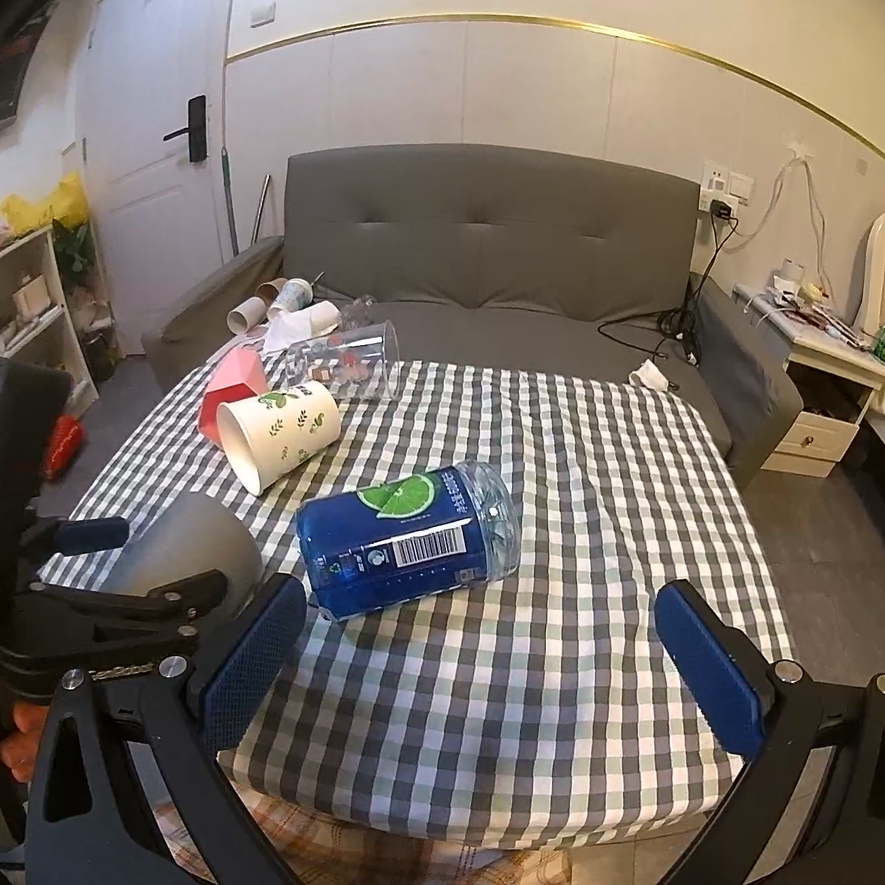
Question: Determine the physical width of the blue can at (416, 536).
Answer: 2.4in.

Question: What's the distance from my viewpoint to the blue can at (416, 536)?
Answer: 7.7in.

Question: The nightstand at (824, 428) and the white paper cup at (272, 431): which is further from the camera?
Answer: The nightstand.

